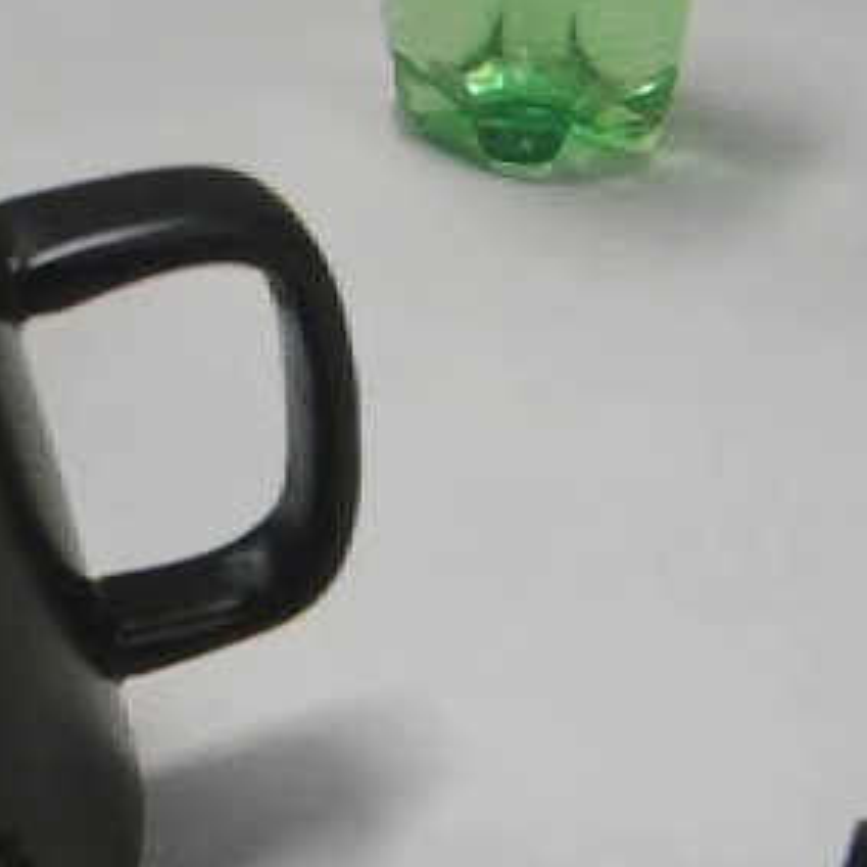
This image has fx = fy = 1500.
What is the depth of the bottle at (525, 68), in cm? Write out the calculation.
Physical size ≈ 5.7 cm
Endpoints: (396, 68), (675, 68)
Apparent size = 675 − 396 = 279 px
Depth = focal length × physical size ÷ apparent size = 1500 × 5.7 ÷ 279 = 30.6 cm
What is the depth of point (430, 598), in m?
0.209
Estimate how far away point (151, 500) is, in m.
0.228
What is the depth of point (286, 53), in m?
0.353
